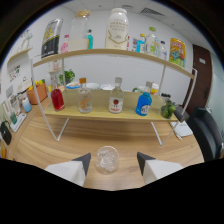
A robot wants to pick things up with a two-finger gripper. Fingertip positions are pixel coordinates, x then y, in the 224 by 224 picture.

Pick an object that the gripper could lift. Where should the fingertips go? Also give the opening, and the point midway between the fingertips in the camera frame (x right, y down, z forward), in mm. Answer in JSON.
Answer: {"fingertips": [[93, 161], [121, 163]], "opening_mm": 90, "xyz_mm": [-15, 160, 243]}

